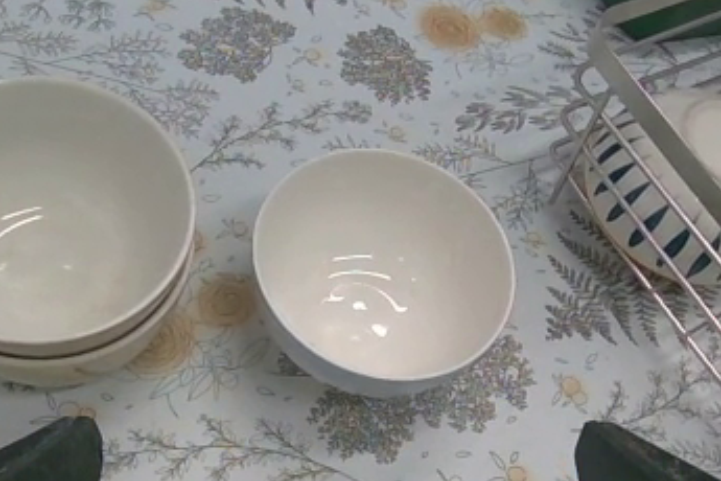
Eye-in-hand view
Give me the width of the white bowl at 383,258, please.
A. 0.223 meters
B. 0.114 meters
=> B
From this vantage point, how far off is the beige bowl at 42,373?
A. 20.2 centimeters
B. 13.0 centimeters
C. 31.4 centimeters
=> C
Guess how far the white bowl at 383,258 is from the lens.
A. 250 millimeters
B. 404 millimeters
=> B
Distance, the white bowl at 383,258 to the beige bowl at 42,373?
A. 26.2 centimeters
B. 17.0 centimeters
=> B
